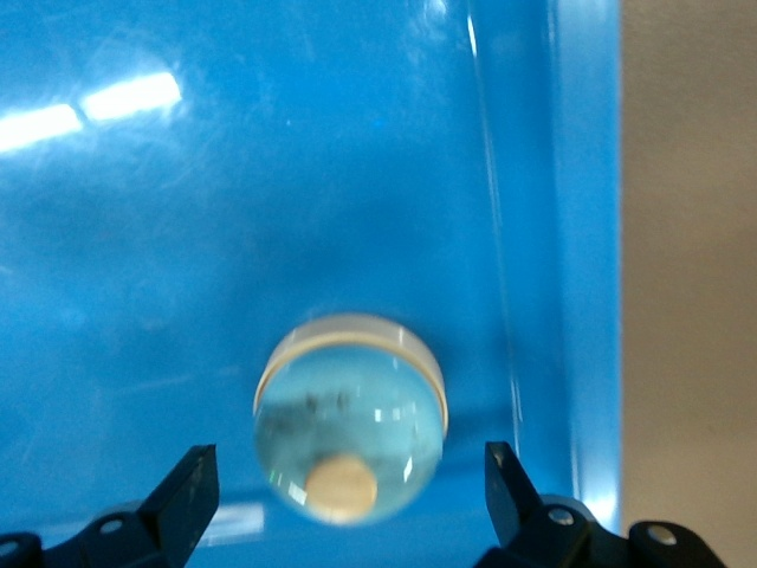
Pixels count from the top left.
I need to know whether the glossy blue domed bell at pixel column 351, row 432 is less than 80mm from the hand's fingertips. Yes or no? yes
